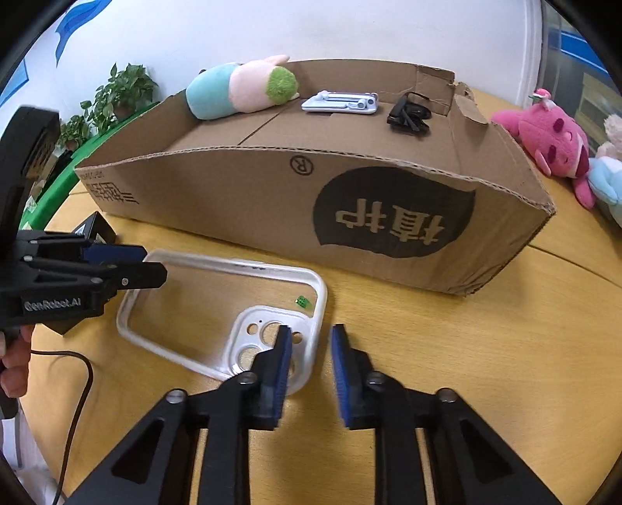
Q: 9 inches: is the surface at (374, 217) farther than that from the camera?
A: No
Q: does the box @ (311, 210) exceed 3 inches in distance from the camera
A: Yes
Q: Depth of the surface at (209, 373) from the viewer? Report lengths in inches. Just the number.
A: 4.8
